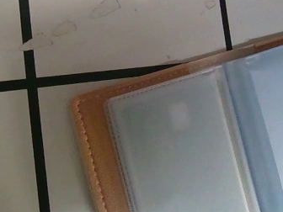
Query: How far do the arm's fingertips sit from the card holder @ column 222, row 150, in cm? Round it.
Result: 8 cm
